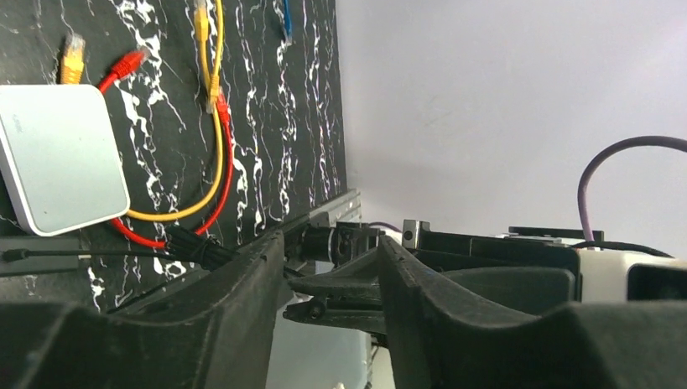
Is point (306,261) at a shallower depth than point (554,288)?
=> nope
Is point (507,184) at a shallower depth than point (221,130)?
=> nope
Is point (322,158) at a shallower depth than point (275,205)?
=> nope
